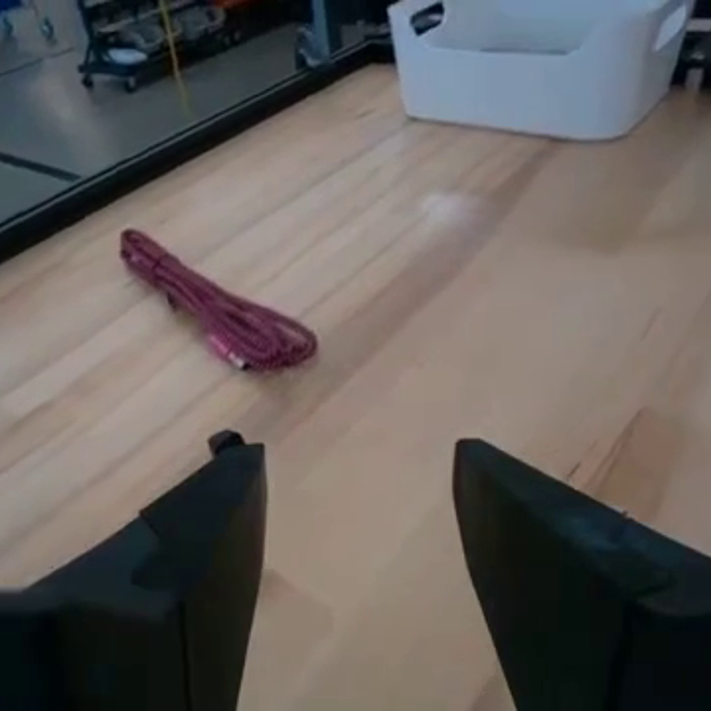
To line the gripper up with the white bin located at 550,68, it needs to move 0.148 m right.
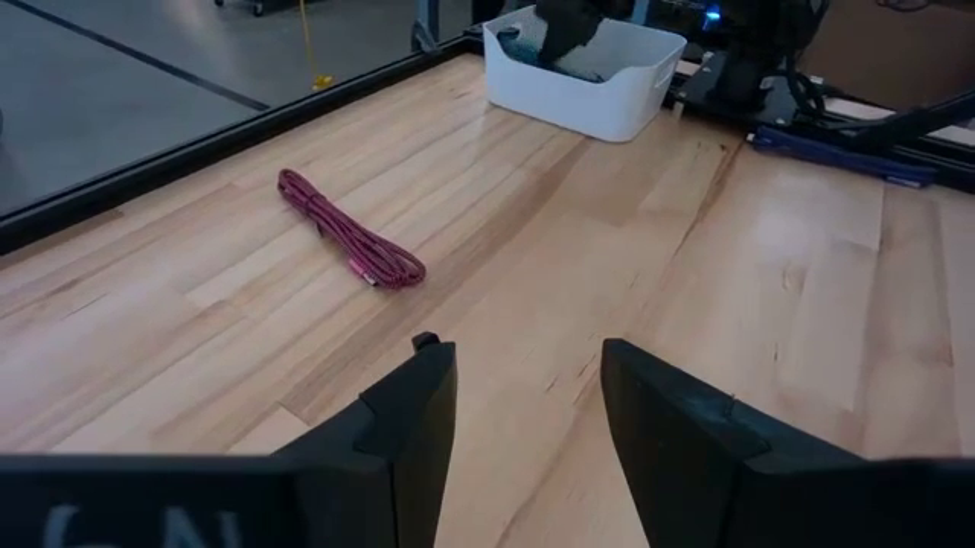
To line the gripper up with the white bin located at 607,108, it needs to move 0.104 m right.
